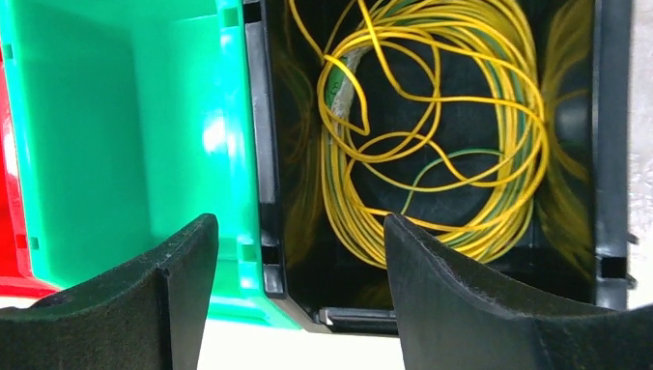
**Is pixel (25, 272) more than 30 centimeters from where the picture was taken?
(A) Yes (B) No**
B

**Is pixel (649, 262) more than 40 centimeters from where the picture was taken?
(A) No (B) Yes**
A

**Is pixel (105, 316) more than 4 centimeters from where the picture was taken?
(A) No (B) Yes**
B

